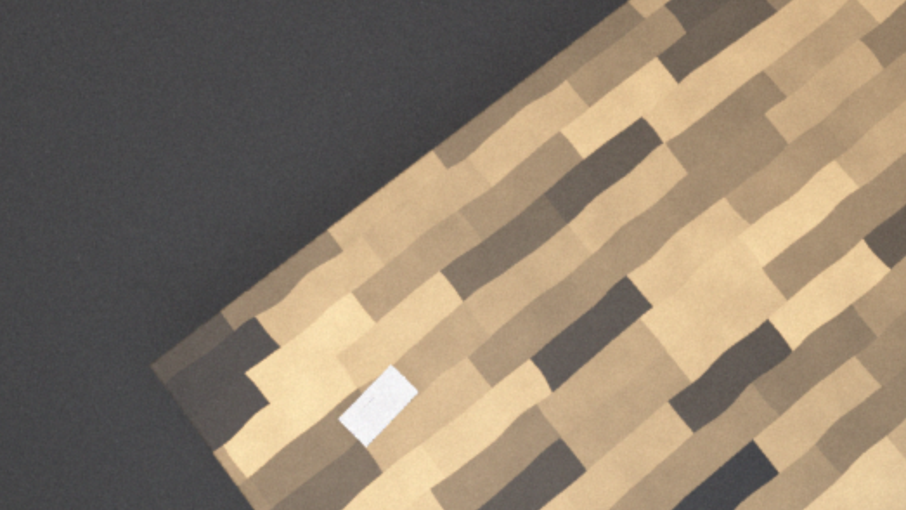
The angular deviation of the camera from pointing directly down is 9°.
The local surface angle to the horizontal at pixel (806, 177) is 0°.
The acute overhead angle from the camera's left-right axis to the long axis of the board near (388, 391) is 46°.
